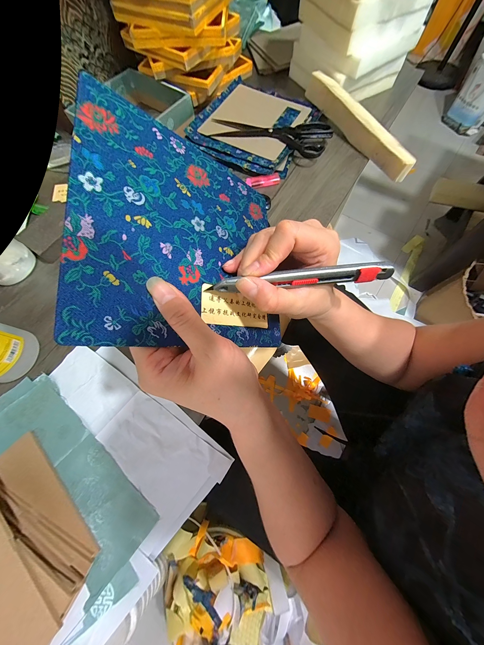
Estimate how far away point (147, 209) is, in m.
0.181
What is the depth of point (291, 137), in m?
0.441
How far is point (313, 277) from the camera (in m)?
0.170
